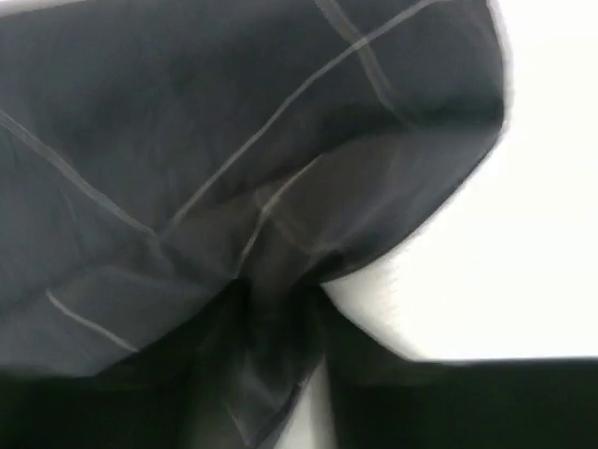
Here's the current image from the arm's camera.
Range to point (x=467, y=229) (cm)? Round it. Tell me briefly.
14 centimetres.
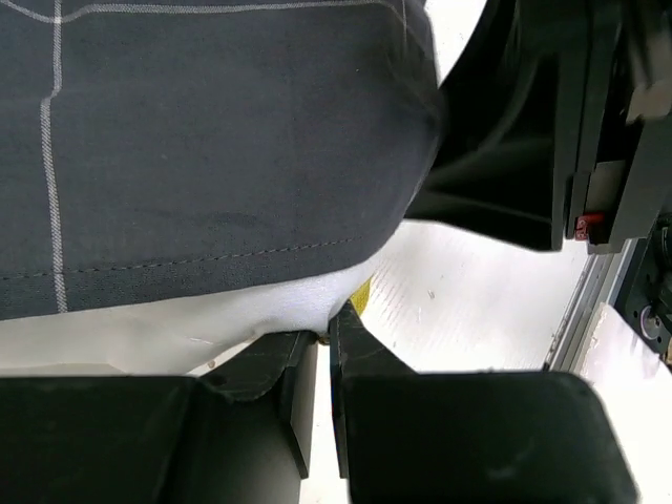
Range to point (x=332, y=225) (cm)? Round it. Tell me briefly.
11 centimetres.
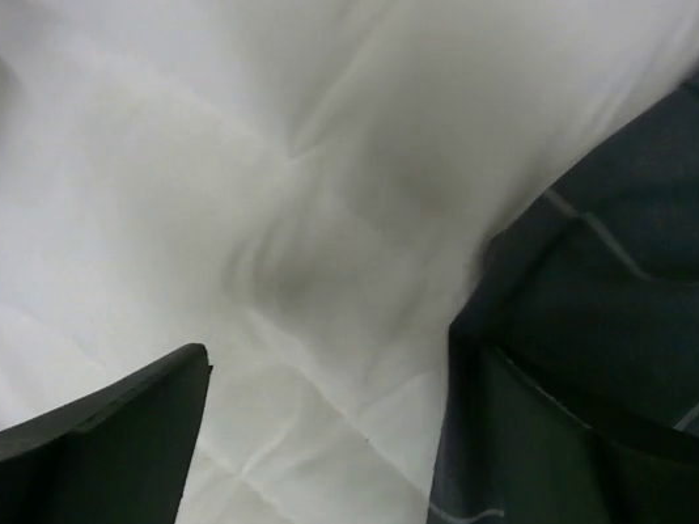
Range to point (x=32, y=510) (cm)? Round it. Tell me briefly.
7 centimetres.
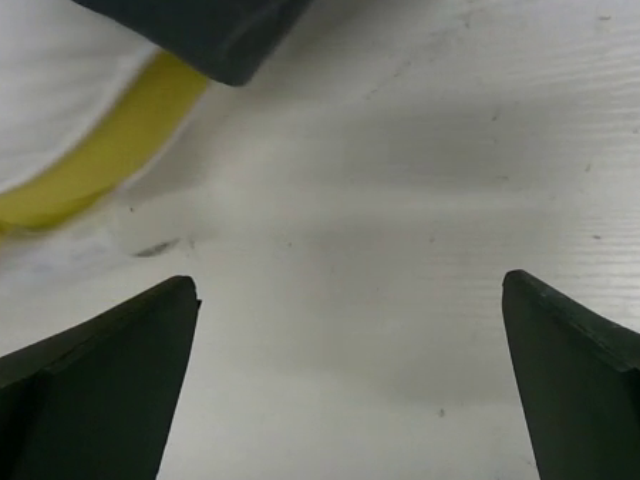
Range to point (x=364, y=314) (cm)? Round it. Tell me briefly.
24 centimetres.
